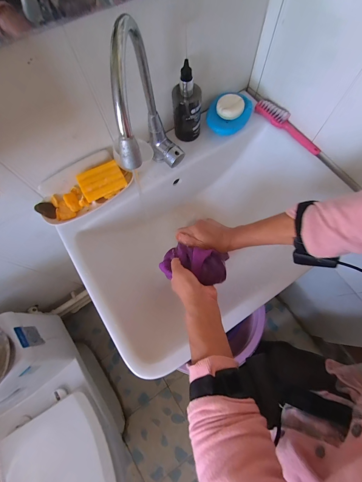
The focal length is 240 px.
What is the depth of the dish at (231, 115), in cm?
57.8
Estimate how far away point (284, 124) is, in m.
0.573
